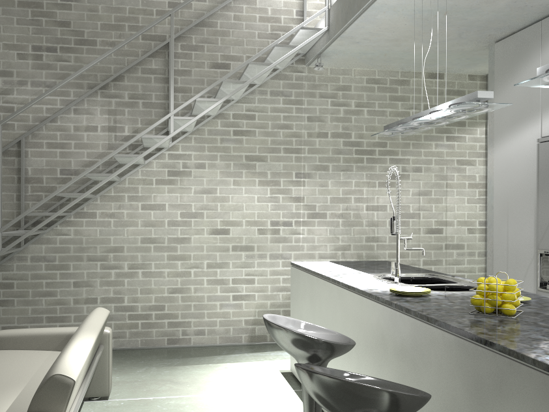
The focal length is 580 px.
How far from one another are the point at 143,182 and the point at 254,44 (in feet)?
6.19

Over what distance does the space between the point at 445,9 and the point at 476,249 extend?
10.1ft

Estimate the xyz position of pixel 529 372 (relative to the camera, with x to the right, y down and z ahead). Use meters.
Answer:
(0.80, 0.52, 1.81)

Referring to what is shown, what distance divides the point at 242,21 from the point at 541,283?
12.7 ft

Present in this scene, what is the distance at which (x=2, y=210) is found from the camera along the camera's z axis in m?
5.67

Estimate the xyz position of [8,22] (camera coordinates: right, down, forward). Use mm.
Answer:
(-2641, -1817, 5699)

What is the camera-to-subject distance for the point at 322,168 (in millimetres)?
6314

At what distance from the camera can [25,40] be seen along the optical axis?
573 cm

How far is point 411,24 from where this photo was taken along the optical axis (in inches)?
193

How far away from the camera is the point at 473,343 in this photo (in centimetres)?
214

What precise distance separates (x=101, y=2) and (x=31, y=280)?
290 centimetres

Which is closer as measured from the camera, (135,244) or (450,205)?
(135,244)

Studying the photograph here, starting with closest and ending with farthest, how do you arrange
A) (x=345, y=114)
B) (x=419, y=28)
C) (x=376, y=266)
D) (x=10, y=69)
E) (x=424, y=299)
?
(x=424, y=299), (x=376, y=266), (x=419, y=28), (x=10, y=69), (x=345, y=114)

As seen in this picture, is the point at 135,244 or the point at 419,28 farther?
the point at 135,244

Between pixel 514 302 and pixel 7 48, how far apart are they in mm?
5246

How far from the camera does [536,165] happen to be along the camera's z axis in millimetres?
4719

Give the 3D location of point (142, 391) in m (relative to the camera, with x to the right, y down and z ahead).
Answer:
(-1.05, 1.46, 4.53)

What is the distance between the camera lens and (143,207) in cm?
594

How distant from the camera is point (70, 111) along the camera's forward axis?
581cm

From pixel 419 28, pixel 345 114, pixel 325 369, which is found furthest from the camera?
pixel 345 114

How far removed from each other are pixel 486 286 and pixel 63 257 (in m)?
4.46

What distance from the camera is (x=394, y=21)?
4.82 m

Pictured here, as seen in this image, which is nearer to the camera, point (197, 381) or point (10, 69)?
point (197, 381)
